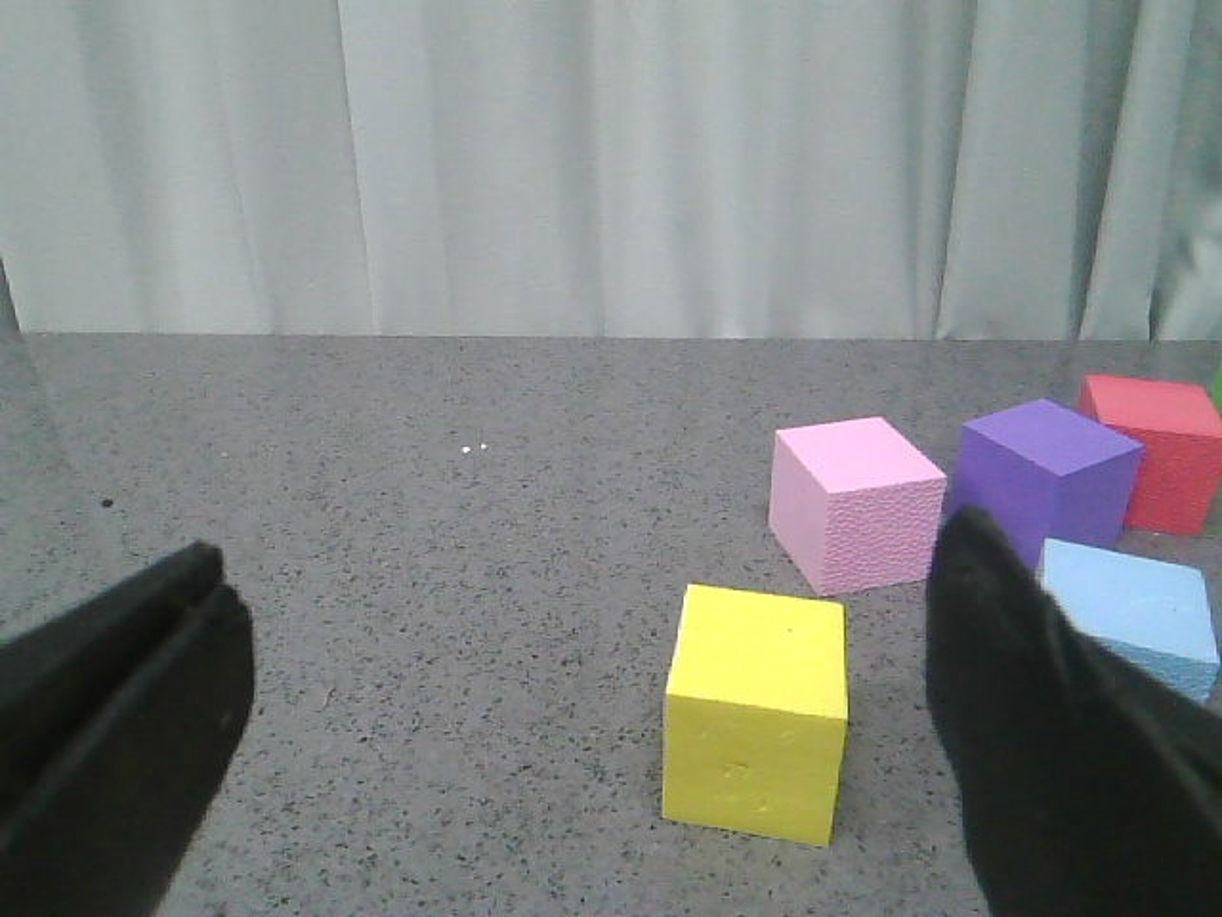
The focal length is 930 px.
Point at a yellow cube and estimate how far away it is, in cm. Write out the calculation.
Location: (758, 709)
Endpoints: (742, 831), (771, 594)
Apparent size = √((771 − 742)² + (831 − 594)²) = 239 px
True size ≈ 8.4 cm
Depth = focal length × true size ÷ apparent size = 930 × 8.4 ÷ 239 = 32.7 cm
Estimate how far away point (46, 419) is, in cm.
63.8
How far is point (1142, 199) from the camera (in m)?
0.682
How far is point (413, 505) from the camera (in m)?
0.536
